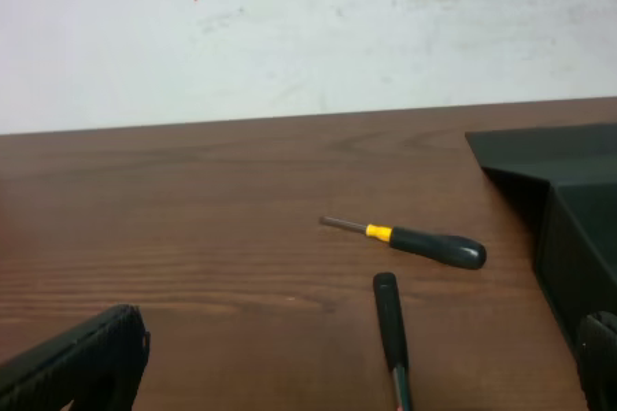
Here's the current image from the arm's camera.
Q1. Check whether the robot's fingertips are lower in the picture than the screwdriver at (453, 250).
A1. yes

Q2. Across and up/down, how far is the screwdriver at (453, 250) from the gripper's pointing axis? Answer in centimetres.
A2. right: 6.9 cm; down: 13.1 cm

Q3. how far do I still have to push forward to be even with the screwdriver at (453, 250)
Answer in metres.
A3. approx. 0.214 m

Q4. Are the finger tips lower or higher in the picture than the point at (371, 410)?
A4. higher

